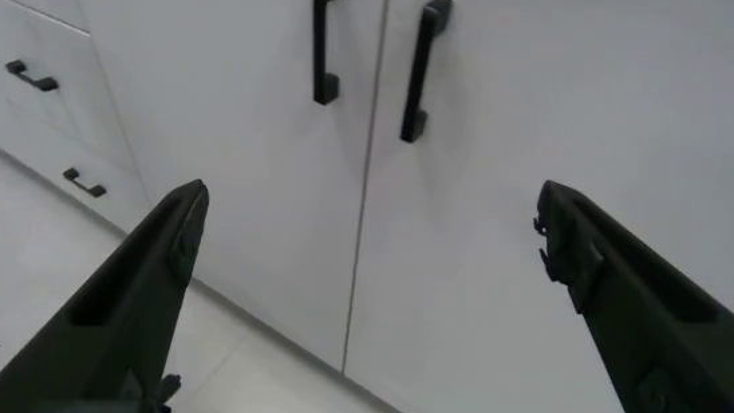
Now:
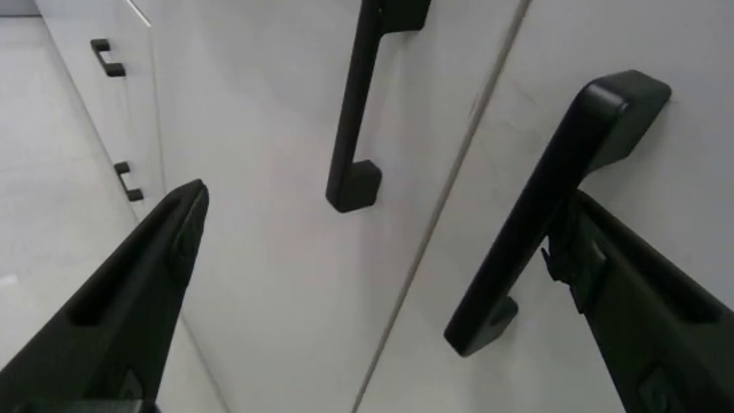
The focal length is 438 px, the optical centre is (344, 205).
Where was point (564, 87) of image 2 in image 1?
[413, 12]
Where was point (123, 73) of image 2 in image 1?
[56, 85]
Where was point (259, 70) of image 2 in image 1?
[228, 44]
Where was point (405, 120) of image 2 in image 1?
[345, 46]
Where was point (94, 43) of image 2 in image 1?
[11, 66]
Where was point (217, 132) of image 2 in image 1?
[194, 99]
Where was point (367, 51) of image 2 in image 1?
[322, 17]
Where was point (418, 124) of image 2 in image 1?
[353, 46]
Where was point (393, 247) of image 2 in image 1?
[355, 116]
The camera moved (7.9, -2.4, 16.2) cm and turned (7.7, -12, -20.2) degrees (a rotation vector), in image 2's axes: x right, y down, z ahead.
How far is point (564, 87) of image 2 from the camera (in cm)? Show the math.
Same point in image 1: (413, 12)
Lens distortion: small
Without the rotation = (413, 12) rotated by (-7.7, 12, 20.2) degrees = (560, 119)
Disparity in y = 119 − 87 = 32 px
Pixels from centre = 119 − 205 = -86 px
Depth = (focal length × move down − pixels from centre × move ahead) / disparity = (438 × (-2.4) − (-86) × 16.2) / 32 = (-1051.2 − (-1393.2)) / 32 = 342 / 32 = 10.7 cm
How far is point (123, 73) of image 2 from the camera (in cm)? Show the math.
Same point in image 1: (56, 85)
Lens distortion: small
Without the rotation = (56, 85) rotated by (-7.7, 12, 20.2) degrees = (219, 89)
Disparity in x = 219 − 123 = 96 px
Pixels from centre = 219 − 344 = -125 px
Depth = (focal length × move right − pixels from centre × move ahead) / disparity = (438 × 7.9 − (-125) × 16.2) / 96 = (3460.2 − (-2025)) / 96 = 5485.2 / 96 = 57.1 cm
